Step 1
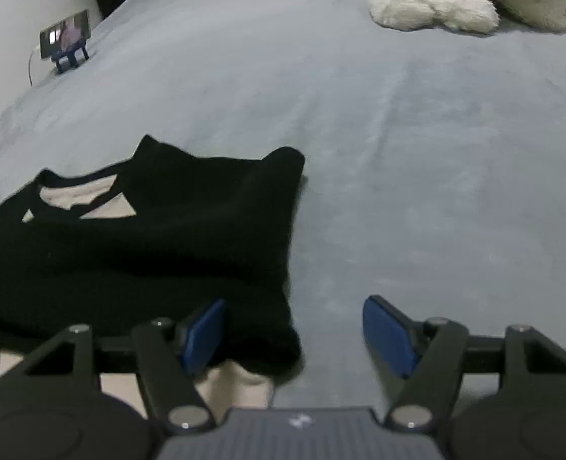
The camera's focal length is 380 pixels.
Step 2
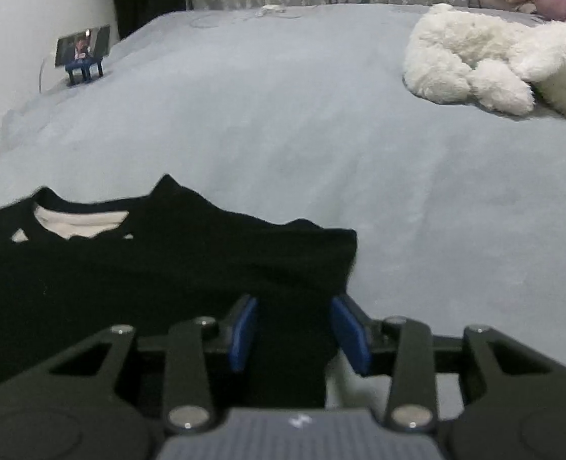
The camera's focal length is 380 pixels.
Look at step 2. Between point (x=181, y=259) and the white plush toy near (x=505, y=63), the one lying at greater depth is the white plush toy near (x=505, y=63).
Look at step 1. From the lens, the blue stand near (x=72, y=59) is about 717 millimetres away.
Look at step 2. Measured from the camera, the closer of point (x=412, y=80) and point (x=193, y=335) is point (x=193, y=335).
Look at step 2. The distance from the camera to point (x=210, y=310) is 188 millimetres.
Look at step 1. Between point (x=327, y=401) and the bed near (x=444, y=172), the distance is 154 millimetres.
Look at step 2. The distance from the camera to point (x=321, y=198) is 275 millimetres.
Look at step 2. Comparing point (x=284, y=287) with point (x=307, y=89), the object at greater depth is point (x=307, y=89).
